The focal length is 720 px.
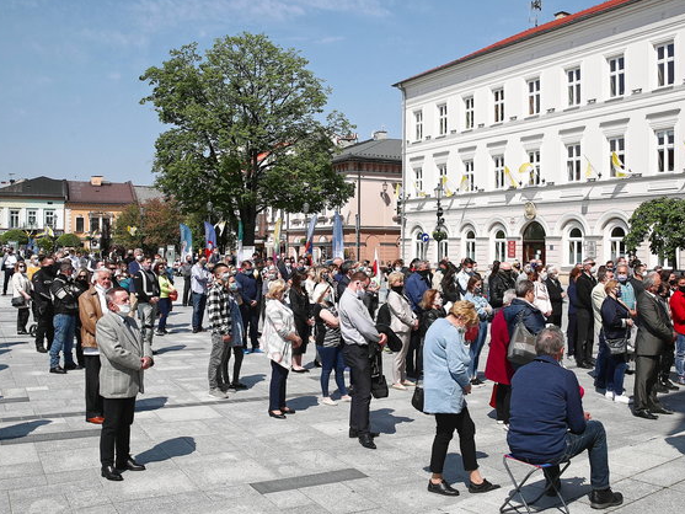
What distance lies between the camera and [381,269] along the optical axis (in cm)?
3572

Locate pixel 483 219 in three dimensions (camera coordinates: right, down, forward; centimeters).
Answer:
(866, -230, 4364)

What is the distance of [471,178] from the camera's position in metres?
45.3

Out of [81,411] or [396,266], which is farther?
[396,266]

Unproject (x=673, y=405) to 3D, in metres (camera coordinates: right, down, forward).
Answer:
(4.68, 2.10, 10.05)

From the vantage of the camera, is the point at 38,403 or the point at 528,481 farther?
the point at 38,403

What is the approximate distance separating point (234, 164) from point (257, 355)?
28.1m

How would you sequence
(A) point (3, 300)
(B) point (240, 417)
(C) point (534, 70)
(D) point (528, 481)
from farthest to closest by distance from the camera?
(C) point (534, 70)
(A) point (3, 300)
(B) point (240, 417)
(D) point (528, 481)

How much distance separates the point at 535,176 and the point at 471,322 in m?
35.7

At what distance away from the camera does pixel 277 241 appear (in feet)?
105

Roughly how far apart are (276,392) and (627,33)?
3252 cm

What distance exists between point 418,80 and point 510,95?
9405mm

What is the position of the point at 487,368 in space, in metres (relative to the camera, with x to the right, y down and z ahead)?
(1.81, 1.39, 8.93)

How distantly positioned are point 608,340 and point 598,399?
970mm

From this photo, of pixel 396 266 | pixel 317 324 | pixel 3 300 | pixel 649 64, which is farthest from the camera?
pixel 649 64

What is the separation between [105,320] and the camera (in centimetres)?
658

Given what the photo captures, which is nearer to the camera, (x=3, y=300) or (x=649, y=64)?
(x=3, y=300)

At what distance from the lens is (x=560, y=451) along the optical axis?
17.2ft

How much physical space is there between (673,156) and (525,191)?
9017 mm

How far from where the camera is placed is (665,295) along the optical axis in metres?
11.4

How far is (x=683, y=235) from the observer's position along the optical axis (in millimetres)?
25179

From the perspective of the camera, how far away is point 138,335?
22.6 feet

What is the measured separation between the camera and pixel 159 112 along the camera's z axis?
1731 inches
